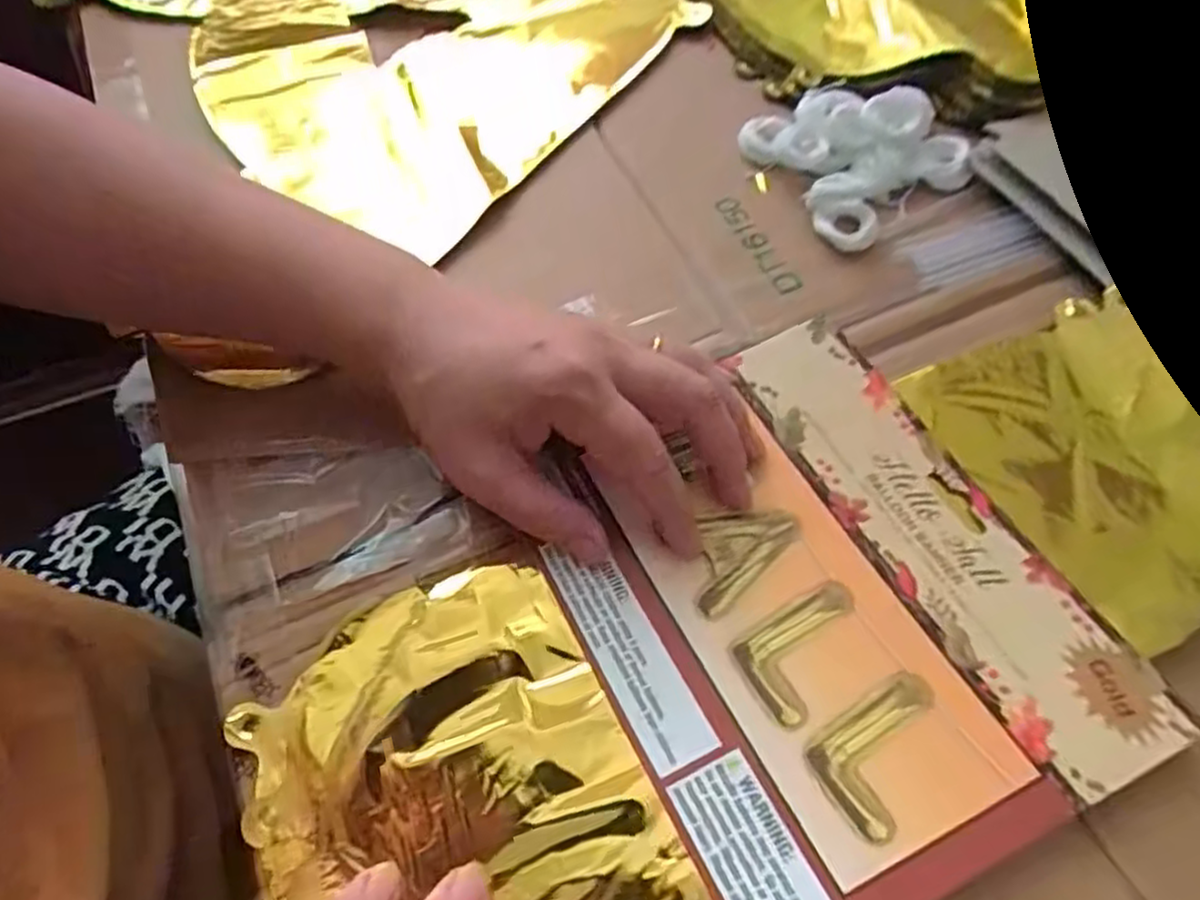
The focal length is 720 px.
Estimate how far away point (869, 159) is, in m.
0.35
